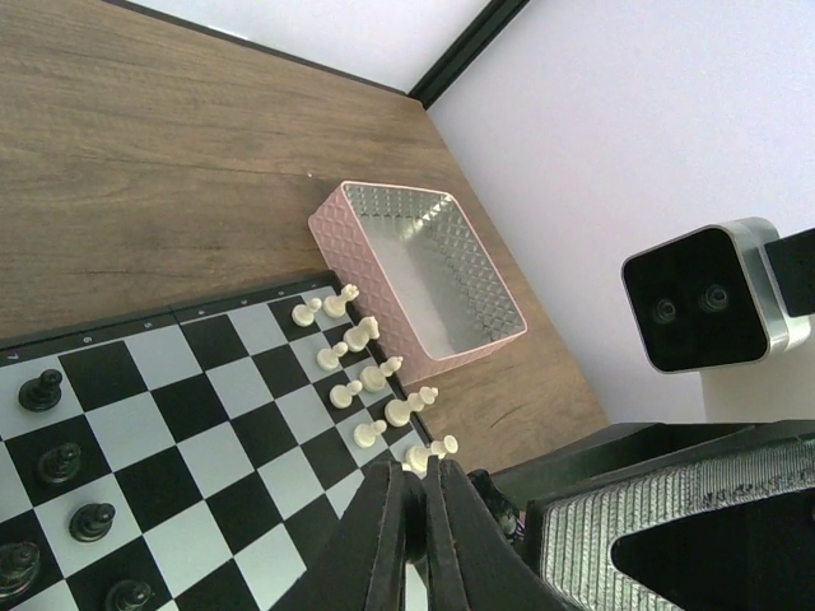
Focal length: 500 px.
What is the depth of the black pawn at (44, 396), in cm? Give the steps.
Physical size: about 1.5 cm
Edges: (34, 378), (52, 408)
Size in pixels = sqrt((52 - 34)^2 + (408 - 378)^2) = 35 px
Distance = focal length * physical size / size in pixels = 500 * 1.5 / 35 = 21.4 cm
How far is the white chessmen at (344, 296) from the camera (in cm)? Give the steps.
Physical size: about 3.0 cm
Edges: (327, 314), (355, 286)
Size in pixels = sqrt((355 - 327)^2 + (314 - 286)^2) = 40 px
Distance = focal length * physical size / size in pixels = 500 * 3.0 / 40 = 37.5 cm
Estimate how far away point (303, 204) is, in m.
0.445
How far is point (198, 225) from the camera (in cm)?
35.6
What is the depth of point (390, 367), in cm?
34.9
